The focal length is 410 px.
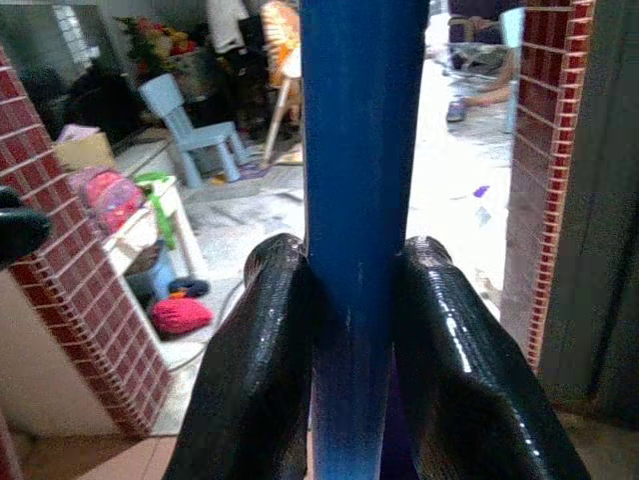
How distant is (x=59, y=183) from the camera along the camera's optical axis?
2.704ft

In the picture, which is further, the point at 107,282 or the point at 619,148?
the point at 107,282

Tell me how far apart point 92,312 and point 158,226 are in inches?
16.14

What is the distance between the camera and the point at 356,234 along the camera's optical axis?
74mm

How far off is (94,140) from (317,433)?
52.73 inches

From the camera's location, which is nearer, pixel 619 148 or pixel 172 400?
pixel 619 148

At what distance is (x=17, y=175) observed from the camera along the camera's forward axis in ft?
2.374

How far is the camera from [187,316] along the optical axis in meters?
1.268

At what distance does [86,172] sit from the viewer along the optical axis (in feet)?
3.537

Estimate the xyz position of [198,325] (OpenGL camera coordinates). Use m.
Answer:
(-0.389, -0.287, -1.287)

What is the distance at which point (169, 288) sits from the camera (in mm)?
1449

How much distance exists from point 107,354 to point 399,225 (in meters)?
0.989

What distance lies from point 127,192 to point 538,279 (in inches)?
40.99

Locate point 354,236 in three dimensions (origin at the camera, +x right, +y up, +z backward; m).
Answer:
(0.006, 0.000, -0.075)

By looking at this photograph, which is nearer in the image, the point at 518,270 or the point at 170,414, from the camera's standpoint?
the point at 518,270

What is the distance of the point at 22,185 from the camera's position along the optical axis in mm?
731

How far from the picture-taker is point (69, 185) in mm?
850

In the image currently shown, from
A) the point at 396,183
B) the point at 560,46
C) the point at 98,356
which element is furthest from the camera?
the point at 98,356

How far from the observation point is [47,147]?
2.632ft

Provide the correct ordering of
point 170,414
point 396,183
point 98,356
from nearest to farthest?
point 396,183 < point 98,356 < point 170,414

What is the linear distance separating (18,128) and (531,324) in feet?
3.378

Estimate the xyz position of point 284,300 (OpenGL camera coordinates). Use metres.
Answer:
(-0.006, -0.011, -0.070)
